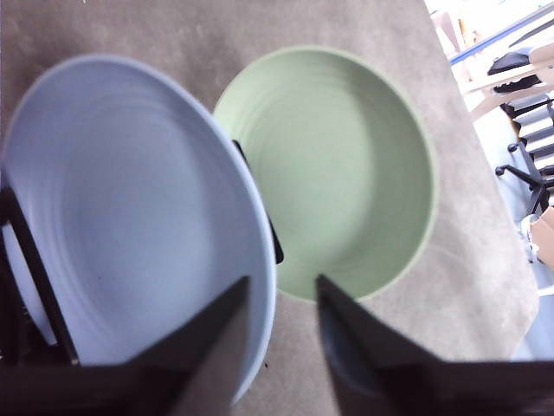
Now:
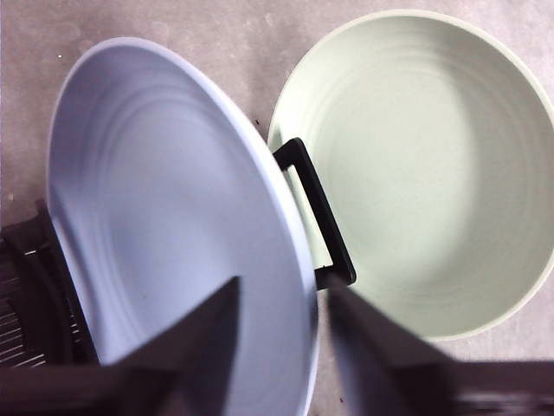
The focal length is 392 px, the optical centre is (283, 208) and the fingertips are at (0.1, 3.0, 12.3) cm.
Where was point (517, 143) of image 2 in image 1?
[402, 153]
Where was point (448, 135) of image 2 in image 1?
[354, 145]
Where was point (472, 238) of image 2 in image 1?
[371, 224]
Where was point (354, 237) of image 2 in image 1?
[279, 224]
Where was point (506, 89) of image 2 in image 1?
[395, 113]
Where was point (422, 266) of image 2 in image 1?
[334, 247]
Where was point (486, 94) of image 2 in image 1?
[381, 116]
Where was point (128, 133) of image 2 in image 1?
[97, 130]
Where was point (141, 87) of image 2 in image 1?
[115, 93]
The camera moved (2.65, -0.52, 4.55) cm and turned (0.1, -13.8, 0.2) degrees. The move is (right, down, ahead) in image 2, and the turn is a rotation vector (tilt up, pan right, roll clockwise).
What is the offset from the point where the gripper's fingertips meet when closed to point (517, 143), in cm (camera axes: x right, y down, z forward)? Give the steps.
In image 1: (402, 153)
Lens distortion: small
Without the rotation = (402, 153) rotated by (-0.1, 13.8, -0.2) degrees = (515, 147)
Shift in y = 147 - 143 = 4 px, too small to triangulate
Depth: about 21.2 cm
Right of the camera: about 12.5 cm
Down from the camera: about -3.5 cm
From the fingertips = (right, down, depth) - fingertips = (12.5, -3.5, 21.2) - (0.1, 3.0, 12.3) = (12.4, -6.5, 8.9) cm
Between the fingers? no
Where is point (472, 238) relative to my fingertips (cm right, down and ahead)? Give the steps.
In image 1: (371, 224)
Lens distortion: small
Without the rotation = (371, 224) rotated by (-0.1, 13.8, -0.2) degrees = (478, 226)
Shift in y = 226 - 238 = -12 px
Pixels from centre = 226 - 208 = 18 px
Depth = (focal length * move down - pixels from centre * move ahead) / shift = (392 * (-0.52) - 18 * 4.55) / (-12) = (-203.84 - 81.9) / (-12) = -285.74 / (-12) = 23.8 cm
Right of the camera = (x - centre x) * depth / focal length = (472 - 283) * 23.8 / 392 = 11.5 cm
Down from the camera = (y - centre y) * depth / focal length = (238 - 208) * 23.8 / 392 = 1.8 cm
From the fingertips = (right, down, depth) - fingertips = (11.5, 1.8, 23.8) - (0.1, 3.0, 12.3) = (11.4, -1.2, 11.5) cm
Between the fingers? no
